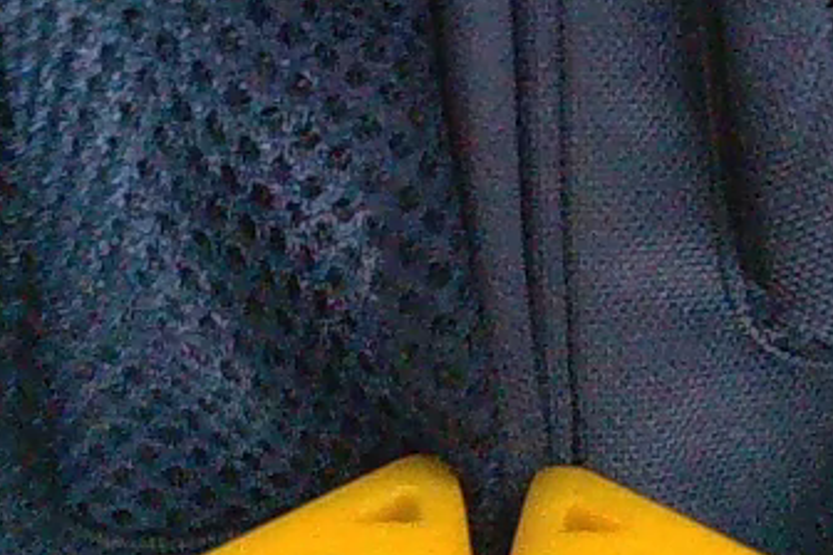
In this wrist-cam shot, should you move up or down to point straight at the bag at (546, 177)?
up
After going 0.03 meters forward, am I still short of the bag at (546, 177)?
no
